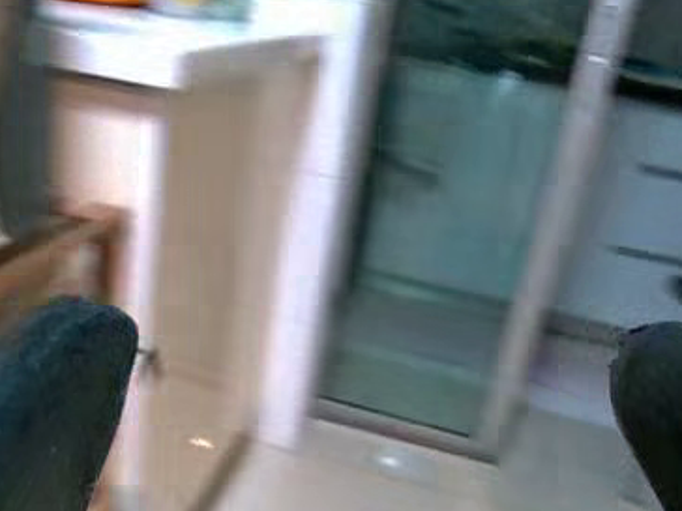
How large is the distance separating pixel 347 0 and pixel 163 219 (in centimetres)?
53.1

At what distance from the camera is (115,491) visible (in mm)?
830

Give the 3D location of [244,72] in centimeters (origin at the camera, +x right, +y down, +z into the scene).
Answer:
(-10.4, -19.7, 81.6)

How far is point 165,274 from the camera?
0.785m

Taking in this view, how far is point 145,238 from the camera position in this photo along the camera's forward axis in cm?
74.8

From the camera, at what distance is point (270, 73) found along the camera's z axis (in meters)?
0.943

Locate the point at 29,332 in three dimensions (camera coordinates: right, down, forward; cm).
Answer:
(-3.3, 0.8, 7.9)

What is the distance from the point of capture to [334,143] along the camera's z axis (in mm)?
1189

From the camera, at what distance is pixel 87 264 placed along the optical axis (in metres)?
0.694

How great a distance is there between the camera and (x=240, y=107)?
0.874 metres

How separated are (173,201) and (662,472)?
0.709m

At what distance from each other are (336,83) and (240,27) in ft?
0.812

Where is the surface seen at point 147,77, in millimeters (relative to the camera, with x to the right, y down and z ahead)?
(-179, -164, 698)

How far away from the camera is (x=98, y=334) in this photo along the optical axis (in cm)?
8.7

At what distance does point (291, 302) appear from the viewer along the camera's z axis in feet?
4.194
